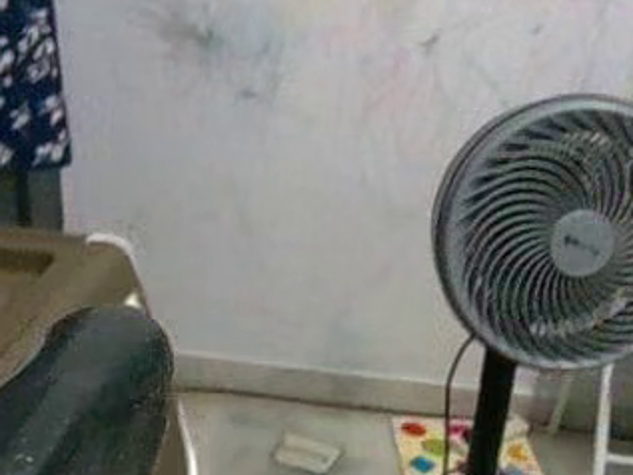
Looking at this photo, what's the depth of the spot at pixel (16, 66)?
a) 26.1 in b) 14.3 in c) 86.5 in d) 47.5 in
d) 47.5 in
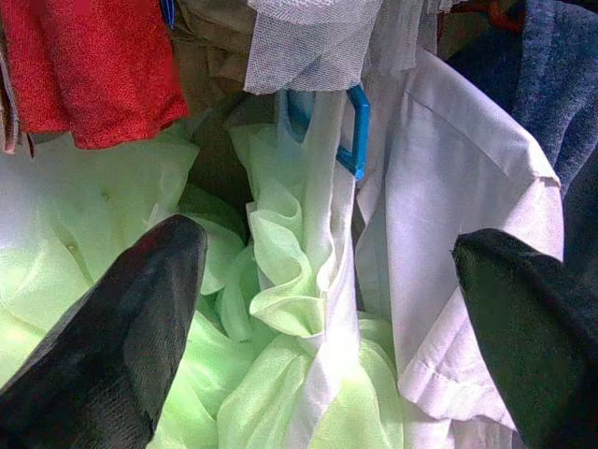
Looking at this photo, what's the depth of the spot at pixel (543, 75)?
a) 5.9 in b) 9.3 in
b) 9.3 in
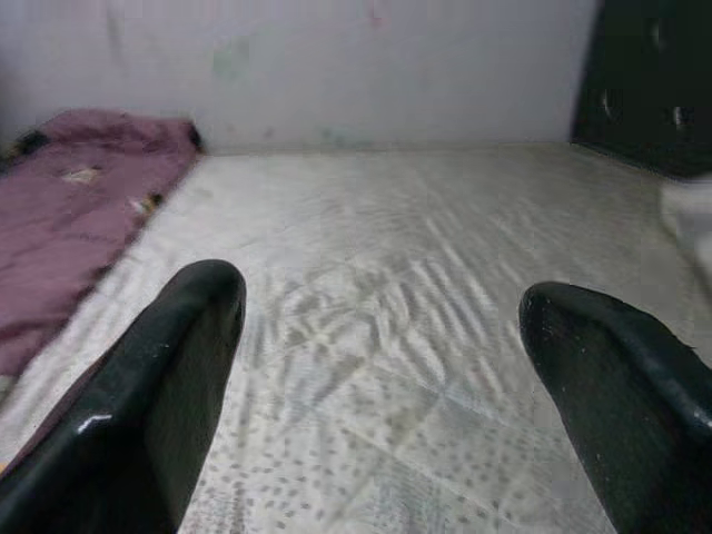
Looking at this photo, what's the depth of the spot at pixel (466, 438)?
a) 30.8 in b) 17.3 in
b) 17.3 in
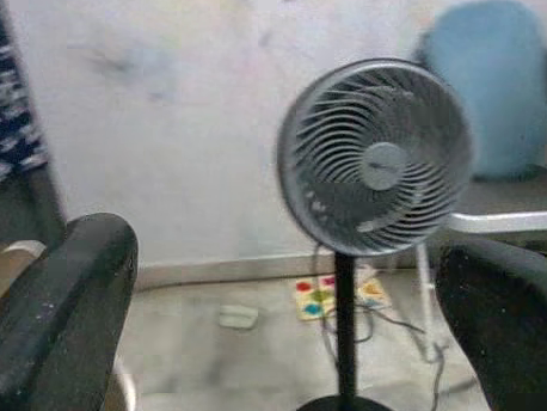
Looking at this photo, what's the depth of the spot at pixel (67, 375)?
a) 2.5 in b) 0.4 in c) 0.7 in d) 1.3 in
a) 2.5 in
